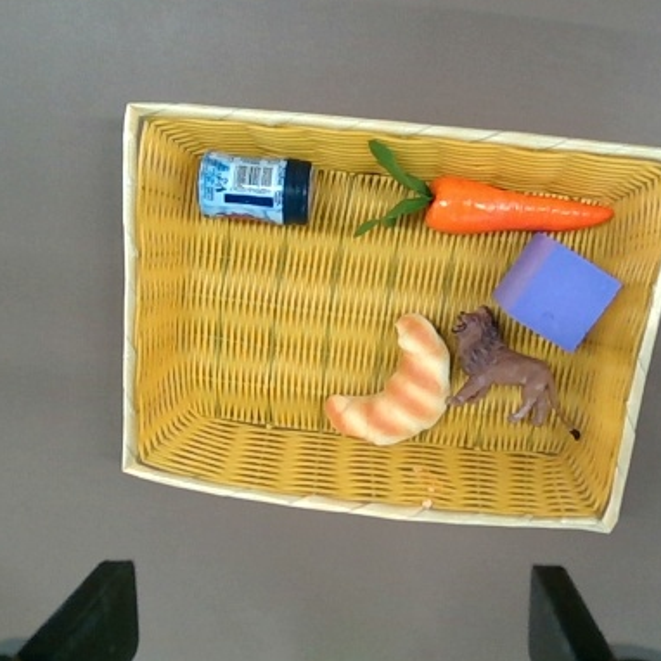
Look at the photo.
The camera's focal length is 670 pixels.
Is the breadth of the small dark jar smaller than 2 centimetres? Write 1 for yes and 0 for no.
0
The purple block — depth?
about 47.2 centimetres
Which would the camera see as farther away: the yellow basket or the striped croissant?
the striped croissant
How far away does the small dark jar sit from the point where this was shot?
about 46.8 centimetres
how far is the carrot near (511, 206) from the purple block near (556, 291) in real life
about 7.1 centimetres
